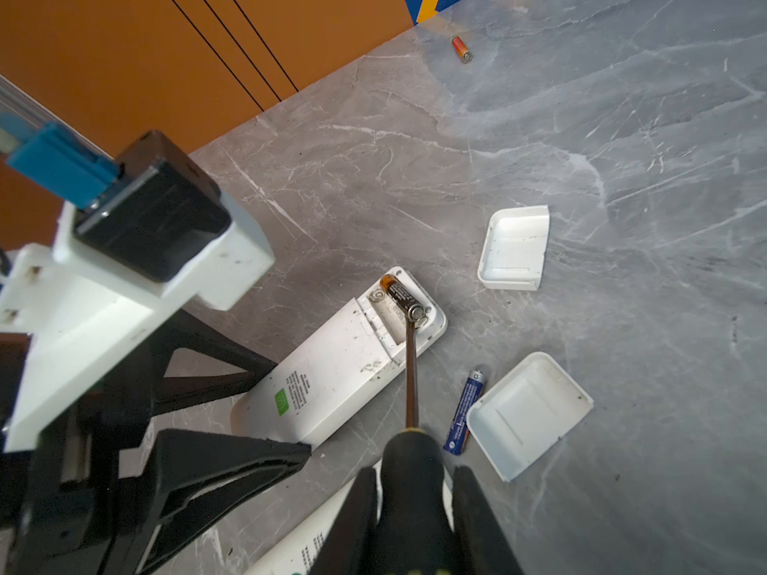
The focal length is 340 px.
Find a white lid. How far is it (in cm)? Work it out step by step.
Pixel: (532, 407)
Edge pixels: (483, 450), (569, 374)
Size in the image = sqrt((569 - 483)^2 + (450 - 374)^2) = 115 px
Real size: about 5.7 cm
Depth = focal length * real size / size in the image = 340 * 5.7 / 115 = 16.9 cm
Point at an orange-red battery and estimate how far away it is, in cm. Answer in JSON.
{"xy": [465, 55], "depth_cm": 35.4}
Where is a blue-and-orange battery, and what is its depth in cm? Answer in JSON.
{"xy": [475, 382], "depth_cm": 18.5}
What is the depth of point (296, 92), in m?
0.534
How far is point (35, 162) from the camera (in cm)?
8.4
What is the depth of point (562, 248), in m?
0.211
